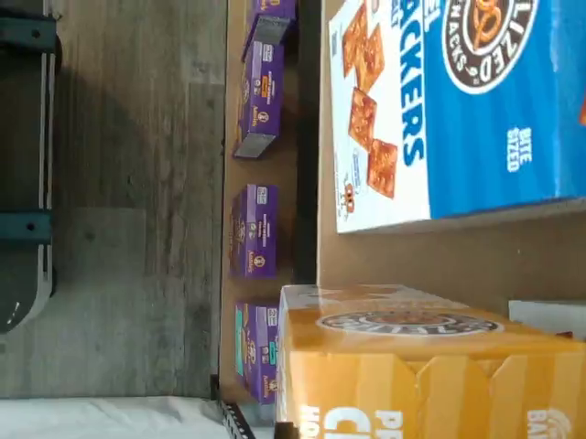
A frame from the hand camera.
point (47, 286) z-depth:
74.0 centimeters
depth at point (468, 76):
20.6 centimeters
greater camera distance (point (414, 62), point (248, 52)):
Point (248, 52)
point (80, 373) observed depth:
98.6 centimeters
